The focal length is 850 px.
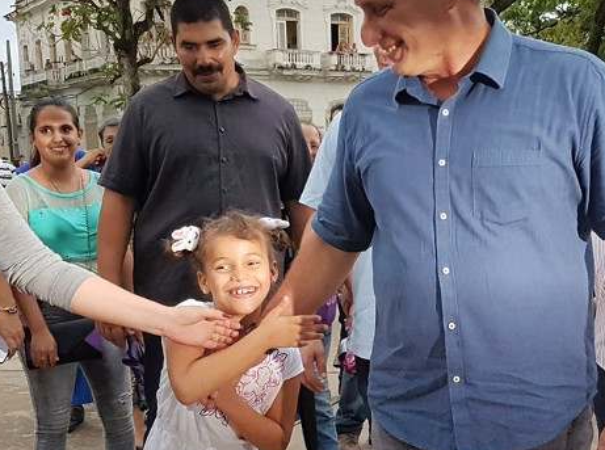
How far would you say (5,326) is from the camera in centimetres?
343

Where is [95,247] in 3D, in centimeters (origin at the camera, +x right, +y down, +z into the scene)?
(-101, 11, 408)

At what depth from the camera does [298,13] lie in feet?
112

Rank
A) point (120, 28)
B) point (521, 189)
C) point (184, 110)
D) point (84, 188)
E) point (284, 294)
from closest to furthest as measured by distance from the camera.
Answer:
1. point (521, 189)
2. point (284, 294)
3. point (184, 110)
4. point (84, 188)
5. point (120, 28)

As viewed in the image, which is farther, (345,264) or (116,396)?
(116,396)

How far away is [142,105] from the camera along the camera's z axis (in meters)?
3.43

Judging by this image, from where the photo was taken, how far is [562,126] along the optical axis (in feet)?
6.28

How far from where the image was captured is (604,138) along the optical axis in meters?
1.92

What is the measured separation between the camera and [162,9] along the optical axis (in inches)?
298

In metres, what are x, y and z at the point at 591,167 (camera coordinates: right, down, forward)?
(0.65, -0.13, 1.96)

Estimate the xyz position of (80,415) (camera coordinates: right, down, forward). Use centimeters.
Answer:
(-152, 130, 572)

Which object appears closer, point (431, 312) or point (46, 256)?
point (431, 312)

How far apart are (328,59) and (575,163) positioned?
33.1m

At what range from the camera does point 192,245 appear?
2656mm

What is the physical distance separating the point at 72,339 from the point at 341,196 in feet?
6.04

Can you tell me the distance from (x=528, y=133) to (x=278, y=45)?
1297 inches

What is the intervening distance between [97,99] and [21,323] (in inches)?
168

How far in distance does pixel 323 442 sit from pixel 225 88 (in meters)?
1.71

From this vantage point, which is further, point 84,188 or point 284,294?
point 84,188

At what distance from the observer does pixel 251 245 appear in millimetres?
2610

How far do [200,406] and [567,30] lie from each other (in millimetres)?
12265

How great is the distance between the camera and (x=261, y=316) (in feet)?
8.29

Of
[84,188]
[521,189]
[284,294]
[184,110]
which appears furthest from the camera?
[84,188]
